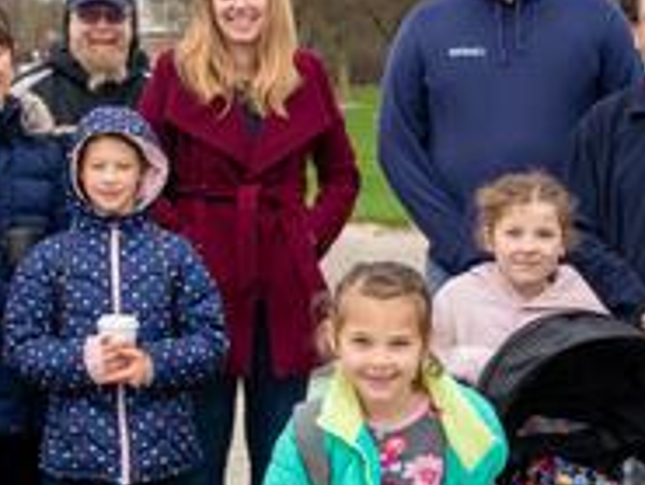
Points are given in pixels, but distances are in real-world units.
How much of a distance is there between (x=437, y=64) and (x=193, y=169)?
81 centimetres

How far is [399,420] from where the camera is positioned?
349cm

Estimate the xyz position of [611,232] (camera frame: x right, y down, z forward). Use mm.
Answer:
(778, -27, 4461)

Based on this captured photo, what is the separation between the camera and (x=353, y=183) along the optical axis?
5267mm

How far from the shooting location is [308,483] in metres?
3.43

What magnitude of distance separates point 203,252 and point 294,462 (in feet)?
5.42

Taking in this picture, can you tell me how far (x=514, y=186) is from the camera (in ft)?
13.3

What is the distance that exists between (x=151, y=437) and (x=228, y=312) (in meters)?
0.62

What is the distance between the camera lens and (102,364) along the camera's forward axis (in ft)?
14.3

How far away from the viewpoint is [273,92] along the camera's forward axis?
501cm

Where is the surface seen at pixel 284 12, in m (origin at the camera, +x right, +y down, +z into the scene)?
(-0.12, -0.69, 5.06)

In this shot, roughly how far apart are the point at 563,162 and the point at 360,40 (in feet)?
132

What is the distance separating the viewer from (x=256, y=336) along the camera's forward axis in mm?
5102

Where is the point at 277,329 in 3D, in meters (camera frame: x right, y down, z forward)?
(-0.14, 0.27, 5.06)

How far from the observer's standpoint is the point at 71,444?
14.8 ft

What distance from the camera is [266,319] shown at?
16.7 ft
